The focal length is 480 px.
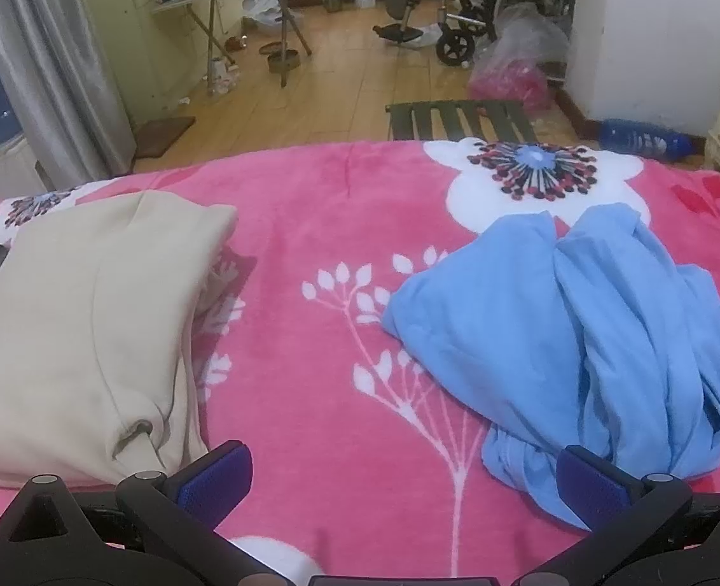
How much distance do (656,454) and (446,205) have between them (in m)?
0.278

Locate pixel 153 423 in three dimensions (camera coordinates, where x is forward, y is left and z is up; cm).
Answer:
(24.8, 12.0, -7.2)

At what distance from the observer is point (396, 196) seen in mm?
430

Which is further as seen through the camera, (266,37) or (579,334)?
(266,37)

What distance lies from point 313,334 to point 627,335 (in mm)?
210

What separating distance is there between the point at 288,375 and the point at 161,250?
0.132 metres

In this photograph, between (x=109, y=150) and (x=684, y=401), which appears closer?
(x=684, y=401)

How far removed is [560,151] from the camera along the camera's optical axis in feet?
1.522

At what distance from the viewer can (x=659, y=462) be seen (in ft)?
0.669

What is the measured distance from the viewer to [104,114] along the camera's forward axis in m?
1.334

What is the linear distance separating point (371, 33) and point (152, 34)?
1053 millimetres

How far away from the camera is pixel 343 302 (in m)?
0.354

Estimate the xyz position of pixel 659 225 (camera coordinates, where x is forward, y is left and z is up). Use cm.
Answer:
(38.2, -27.8, 6.9)

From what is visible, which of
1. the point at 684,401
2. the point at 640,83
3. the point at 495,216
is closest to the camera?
the point at 684,401

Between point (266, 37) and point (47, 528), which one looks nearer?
point (47, 528)

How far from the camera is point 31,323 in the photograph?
0.301 meters

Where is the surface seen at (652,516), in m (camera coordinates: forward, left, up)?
(0.069, -0.054, -0.041)

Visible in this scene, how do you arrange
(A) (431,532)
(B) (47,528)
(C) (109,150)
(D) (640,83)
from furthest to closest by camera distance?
(C) (109,150) → (D) (640,83) → (A) (431,532) → (B) (47,528)

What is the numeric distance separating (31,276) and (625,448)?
443 mm

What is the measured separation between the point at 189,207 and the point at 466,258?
0.221 m

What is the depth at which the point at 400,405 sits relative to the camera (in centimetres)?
30.2

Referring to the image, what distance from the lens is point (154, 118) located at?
167.9 cm

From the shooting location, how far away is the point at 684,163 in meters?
1.199
